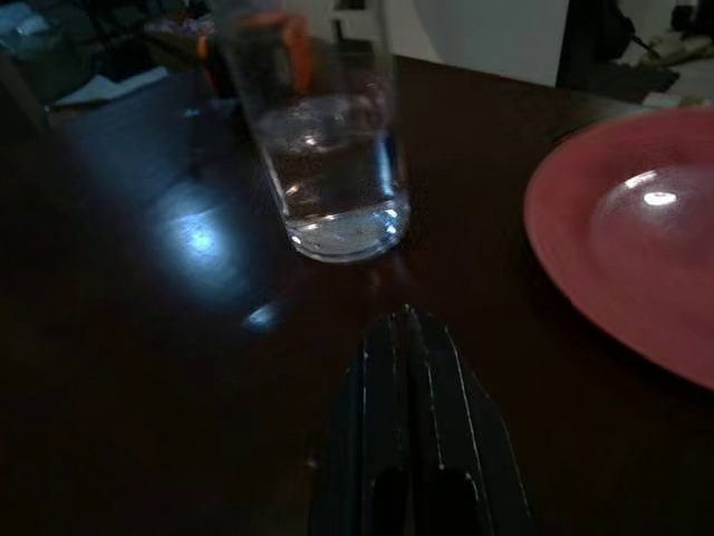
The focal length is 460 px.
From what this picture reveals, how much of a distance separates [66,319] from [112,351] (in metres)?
0.052

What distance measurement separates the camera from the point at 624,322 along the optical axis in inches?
7.60

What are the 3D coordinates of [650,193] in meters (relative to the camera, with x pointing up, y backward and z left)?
(0.045, -0.260, -0.167)

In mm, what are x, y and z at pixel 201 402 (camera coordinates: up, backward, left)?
(-65, -224, 81)

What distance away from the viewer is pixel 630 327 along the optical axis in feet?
0.625

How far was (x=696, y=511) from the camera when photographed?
0.159 metres

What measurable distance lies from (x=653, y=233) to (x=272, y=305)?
21.3 centimetres

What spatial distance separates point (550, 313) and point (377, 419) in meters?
0.179

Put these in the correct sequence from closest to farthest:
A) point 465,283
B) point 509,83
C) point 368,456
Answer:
point 368,456 → point 465,283 → point 509,83

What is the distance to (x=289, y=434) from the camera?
0.206m

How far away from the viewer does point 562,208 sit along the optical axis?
0.823ft

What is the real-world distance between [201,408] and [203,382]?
0.59 inches

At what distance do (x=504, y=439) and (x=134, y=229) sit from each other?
1.126 ft

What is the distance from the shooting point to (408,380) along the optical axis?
0.264ft

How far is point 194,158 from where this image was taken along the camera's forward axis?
415 millimetres

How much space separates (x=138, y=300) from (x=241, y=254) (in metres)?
0.070

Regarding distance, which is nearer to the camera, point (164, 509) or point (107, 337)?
point (164, 509)

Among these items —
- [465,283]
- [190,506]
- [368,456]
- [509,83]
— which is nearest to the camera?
[368,456]

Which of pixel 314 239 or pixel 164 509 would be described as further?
pixel 314 239

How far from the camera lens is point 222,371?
235mm

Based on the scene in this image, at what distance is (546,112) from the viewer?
366 mm

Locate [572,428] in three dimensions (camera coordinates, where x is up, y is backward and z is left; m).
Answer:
(-0.064, -0.184, -0.085)

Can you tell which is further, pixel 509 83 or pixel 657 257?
pixel 509 83
